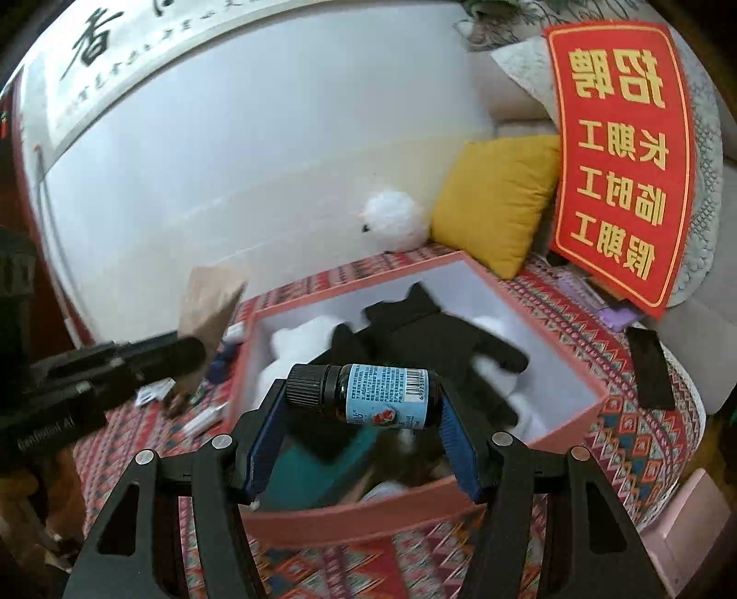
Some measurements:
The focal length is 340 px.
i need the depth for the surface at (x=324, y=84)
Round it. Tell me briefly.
In camera coordinates, the surface at (x=324, y=84) has a depth of 59 cm.
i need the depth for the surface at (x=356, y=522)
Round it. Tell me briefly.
In camera coordinates, the surface at (x=356, y=522) has a depth of 18 cm.
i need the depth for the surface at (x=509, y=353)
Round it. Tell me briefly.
In camera coordinates, the surface at (x=509, y=353) has a depth of 25 cm.
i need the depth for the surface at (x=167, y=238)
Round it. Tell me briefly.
In camera coordinates, the surface at (x=167, y=238) has a depth of 70 cm.
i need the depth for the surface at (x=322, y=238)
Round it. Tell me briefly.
In camera coordinates, the surface at (x=322, y=238) has a depth of 80 cm.
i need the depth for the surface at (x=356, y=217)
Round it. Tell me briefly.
In camera coordinates, the surface at (x=356, y=217) has a depth of 79 cm.
